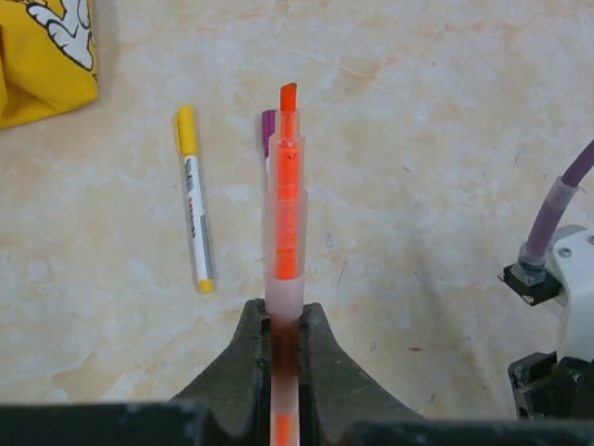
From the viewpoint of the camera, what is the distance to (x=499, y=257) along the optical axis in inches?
15.46

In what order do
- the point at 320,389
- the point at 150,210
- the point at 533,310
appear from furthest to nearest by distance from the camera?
the point at 533,310 > the point at 150,210 > the point at 320,389

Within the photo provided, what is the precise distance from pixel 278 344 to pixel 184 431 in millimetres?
74

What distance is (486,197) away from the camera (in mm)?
411

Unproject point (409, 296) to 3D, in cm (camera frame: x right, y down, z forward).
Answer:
(8.2, 5.4, 36.8)

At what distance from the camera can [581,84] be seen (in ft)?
1.555

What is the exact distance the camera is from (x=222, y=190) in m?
0.370

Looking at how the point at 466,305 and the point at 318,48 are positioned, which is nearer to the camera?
the point at 466,305

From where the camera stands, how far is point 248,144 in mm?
388

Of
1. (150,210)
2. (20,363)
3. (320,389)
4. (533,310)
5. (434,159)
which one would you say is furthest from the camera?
(434,159)

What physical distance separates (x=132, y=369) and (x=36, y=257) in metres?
0.098

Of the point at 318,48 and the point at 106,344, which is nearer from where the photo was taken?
the point at 106,344

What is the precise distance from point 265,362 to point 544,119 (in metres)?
0.434

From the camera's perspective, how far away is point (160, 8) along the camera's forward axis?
418 millimetres

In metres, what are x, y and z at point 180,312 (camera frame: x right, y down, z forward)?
(-0.078, 0.060, 0.333)

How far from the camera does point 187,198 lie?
1.191 ft

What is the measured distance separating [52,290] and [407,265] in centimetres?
24.8

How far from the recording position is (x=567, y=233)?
25.7 cm

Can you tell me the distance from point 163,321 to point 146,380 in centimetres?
3.9

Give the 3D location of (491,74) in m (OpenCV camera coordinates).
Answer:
(0.173, -0.132, 0.458)

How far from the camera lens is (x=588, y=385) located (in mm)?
174

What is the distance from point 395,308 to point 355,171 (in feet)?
0.361
